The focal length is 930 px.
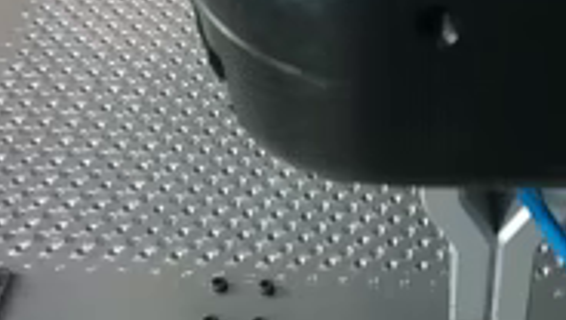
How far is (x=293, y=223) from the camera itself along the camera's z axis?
25.01 inches

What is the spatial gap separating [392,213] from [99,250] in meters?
0.193

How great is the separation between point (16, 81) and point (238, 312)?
0.955ft

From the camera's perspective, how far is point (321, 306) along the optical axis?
58.2 centimetres

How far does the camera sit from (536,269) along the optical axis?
588mm

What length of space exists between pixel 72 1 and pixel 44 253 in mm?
282

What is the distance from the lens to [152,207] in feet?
2.152

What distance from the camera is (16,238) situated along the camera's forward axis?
0.644 meters

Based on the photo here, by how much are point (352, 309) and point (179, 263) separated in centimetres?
11.8

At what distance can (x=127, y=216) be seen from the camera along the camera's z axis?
2.136 feet

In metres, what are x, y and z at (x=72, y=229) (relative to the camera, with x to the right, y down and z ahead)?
(-0.138, 0.047, 0.647)

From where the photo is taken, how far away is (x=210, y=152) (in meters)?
0.692

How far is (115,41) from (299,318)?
0.322 meters

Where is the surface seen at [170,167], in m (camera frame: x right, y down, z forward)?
(-0.078, 0.006, 0.684)

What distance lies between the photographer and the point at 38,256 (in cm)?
63.0

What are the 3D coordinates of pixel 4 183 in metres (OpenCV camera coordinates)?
(-0.189, 0.018, 0.682)

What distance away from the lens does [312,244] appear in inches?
24.40

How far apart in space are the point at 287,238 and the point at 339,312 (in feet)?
0.236
